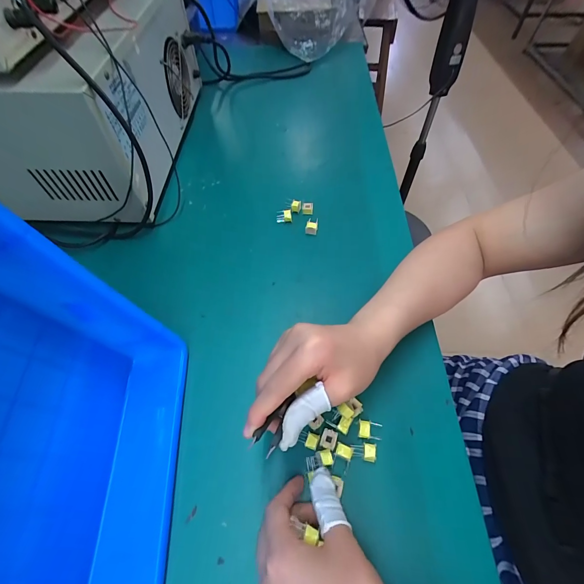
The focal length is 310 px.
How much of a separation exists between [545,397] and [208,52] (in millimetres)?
866

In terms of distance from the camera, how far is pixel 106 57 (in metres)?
0.355

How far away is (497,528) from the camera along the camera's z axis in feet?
1.060

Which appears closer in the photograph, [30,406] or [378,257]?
[30,406]

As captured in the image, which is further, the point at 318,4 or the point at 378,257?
the point at 378,257

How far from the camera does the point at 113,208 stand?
1.450ft

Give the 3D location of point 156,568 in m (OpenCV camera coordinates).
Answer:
(-0.113, 0.230, 0.255)

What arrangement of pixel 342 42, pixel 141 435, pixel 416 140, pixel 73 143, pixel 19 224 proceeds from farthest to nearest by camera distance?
1. pixel 416 140
2. pixel 342 42
3. pixel 73 143
4. pixel 141 435
5. pixel 19 224

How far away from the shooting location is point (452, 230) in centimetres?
37.4

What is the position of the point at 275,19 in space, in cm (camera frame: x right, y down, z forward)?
(-4.4, -71.9, 80.9)

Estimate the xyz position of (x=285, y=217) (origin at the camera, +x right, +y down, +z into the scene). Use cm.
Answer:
(-1.0, -11.3, 46.2)

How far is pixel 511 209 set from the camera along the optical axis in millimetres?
337

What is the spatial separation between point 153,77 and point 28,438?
0.530m

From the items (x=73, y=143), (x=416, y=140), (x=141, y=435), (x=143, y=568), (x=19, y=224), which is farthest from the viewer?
(x=416, y=140)

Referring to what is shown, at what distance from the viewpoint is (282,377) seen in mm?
224

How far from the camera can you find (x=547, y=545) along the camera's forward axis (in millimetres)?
297

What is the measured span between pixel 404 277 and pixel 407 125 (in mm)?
808

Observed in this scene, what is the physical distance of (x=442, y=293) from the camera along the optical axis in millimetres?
342

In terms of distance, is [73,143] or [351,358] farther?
[73,143]

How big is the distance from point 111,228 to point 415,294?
0.439 m

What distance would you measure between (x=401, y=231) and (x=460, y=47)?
0.656 meters

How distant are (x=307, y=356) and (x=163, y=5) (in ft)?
2.092

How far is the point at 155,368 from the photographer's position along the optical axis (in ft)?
1.088
